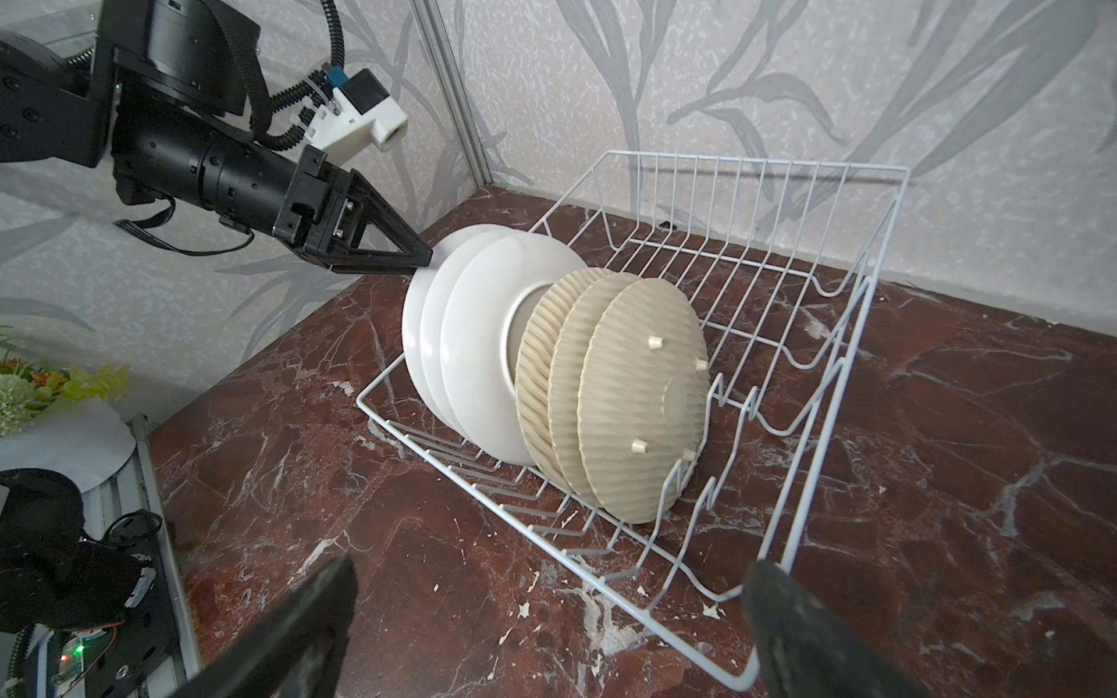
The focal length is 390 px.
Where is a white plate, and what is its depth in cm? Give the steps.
Location: (525, 260)
Edges: (474, 443), (530, 234)
Span in the image = sqrt((530 - 474)^2 + (443 - 234)^2) = 216 px
Actual span: about 17.9 cm
Depth = focal length * actual span / span in the image = 390 * 17.9 / 216 = 32.3 cm
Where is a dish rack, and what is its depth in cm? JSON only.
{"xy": [765, 236], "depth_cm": 54.4}
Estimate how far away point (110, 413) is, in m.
0.53
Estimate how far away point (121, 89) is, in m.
0.25
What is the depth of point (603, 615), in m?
0.30
